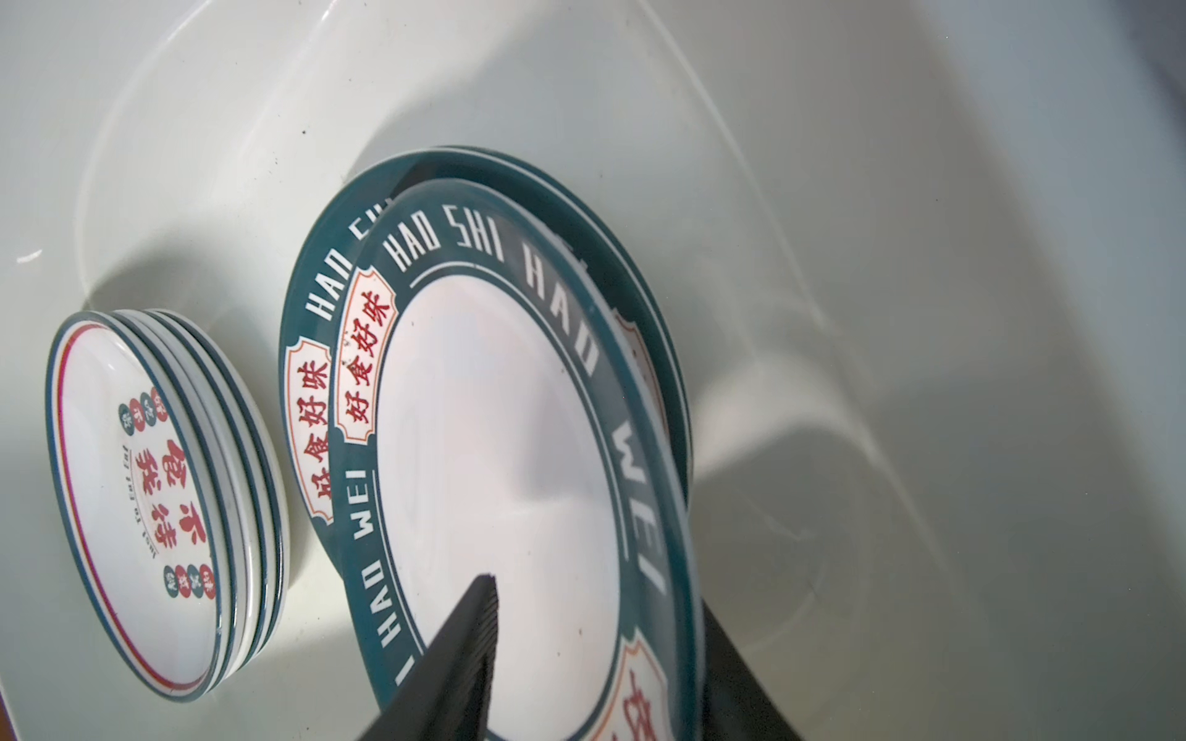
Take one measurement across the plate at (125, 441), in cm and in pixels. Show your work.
Actual span ≈ 19.5 cm
Edges: (99, 313), (181, 700)
Span in the image = √((181 − 99)² + (700 − 313)²) = 396 px
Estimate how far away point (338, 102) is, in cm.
17.2
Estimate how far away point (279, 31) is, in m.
0.162
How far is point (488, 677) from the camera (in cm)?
8.6
